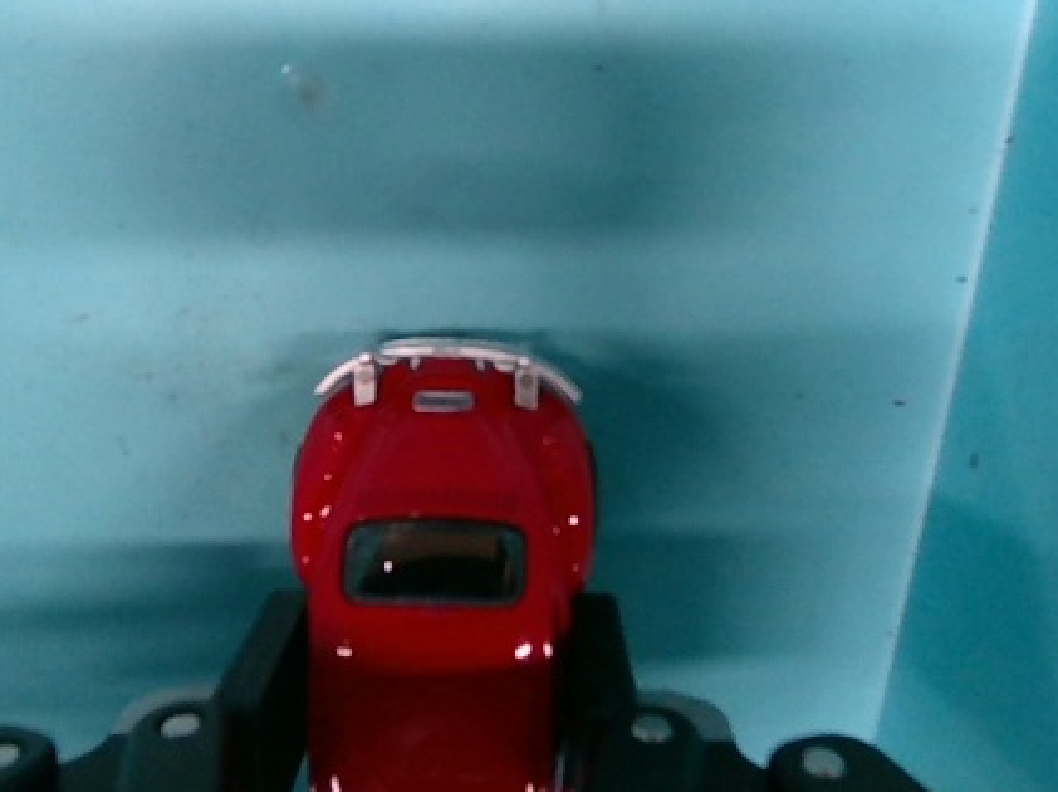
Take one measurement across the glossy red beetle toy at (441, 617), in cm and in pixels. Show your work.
Physical size ≈ 3.6 cm
Opposite edges: (310, 617), (569, 617)
Size in pixels = 569 - 310 = 259 px
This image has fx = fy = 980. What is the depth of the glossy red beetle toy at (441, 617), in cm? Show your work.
Depth = focal length · physical size / size in pixels = 980 · 3.6 / 259 = 13.6 cm
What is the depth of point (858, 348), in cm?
16.6
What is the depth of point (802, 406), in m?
0.17
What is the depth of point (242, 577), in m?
0.17
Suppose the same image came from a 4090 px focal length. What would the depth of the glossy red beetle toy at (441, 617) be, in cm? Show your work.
Depth = focal length · physical size / size in pixels = 4090 · 3.6 / 259 = 56.8 cm
